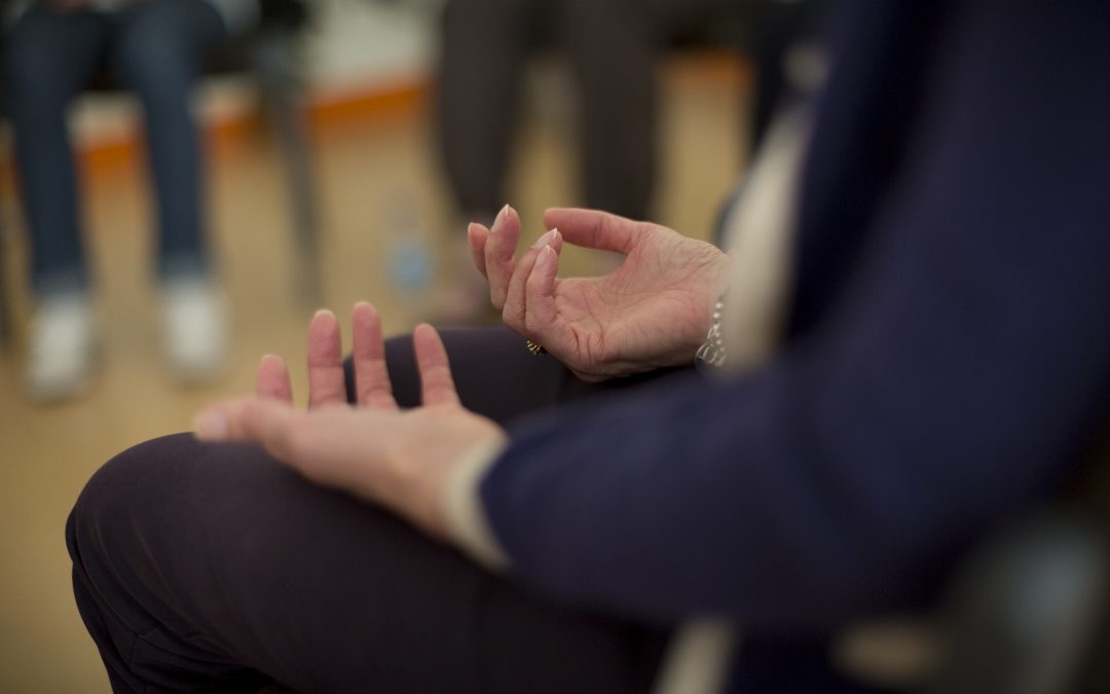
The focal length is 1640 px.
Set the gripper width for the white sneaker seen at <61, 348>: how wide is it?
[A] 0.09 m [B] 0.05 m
[A]
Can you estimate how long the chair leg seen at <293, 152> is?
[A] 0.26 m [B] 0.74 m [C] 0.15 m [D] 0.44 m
[D]
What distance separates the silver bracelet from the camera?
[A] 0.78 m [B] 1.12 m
[B]
